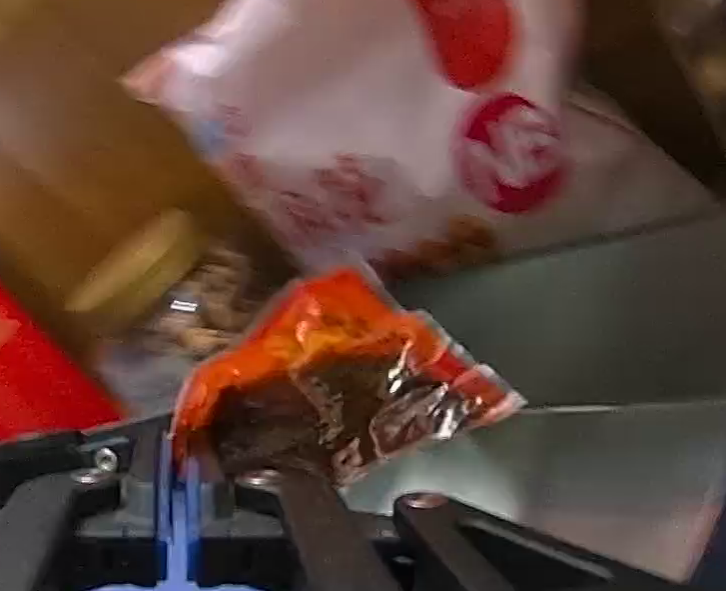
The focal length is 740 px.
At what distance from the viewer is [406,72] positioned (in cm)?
27.8

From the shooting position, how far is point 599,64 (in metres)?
0.285

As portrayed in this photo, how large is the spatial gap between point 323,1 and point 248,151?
0.271 ft

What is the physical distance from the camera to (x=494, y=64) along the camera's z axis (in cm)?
25.7

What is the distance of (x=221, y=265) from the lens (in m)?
0.418

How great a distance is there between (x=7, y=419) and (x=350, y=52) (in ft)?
1.234

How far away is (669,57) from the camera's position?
265 millimetres

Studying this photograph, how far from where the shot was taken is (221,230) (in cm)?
44.7

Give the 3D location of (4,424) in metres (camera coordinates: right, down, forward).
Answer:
(-0.255, 0.097, 0.489)

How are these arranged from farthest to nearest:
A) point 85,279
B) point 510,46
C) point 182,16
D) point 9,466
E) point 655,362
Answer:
point 85,279 → point 182,16 → point 510,46 → point 655,362 → point 9,466

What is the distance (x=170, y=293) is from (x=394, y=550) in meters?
0.335

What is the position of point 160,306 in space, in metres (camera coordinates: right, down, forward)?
(-0.111, 0.006, 0.397)

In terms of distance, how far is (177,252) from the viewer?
39.7 cm

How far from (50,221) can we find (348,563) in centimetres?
48.8

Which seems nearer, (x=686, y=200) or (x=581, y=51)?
(x=686, y=200)

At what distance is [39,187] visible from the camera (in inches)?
18.84

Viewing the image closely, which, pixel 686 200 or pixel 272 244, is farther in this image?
pixel 272 244

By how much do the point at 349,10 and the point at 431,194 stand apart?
78 millimetres

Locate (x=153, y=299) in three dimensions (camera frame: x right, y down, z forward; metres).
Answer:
(-0.114, 0.002, 0.396)

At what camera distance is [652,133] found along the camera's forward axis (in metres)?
0.290

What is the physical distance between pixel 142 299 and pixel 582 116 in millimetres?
253

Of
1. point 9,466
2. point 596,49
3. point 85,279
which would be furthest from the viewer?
point 85,279

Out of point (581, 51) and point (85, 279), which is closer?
point (581, 51)
